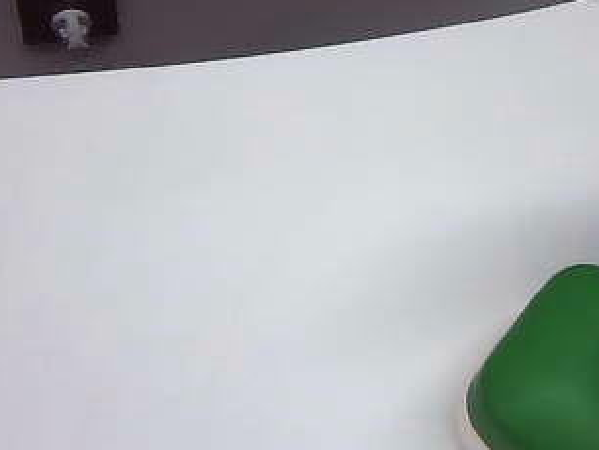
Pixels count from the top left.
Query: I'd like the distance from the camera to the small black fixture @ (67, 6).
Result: 861 mm.
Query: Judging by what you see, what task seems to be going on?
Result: Possibly handling an object on a tabletop
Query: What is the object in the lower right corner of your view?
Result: It is a smooth, rounded block with a green top and a whitish lower edge, partly cut off by the frame.
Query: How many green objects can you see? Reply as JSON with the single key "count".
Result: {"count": 1}
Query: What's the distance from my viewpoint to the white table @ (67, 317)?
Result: 372 mm.
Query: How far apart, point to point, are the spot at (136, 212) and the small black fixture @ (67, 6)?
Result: 521 mm.
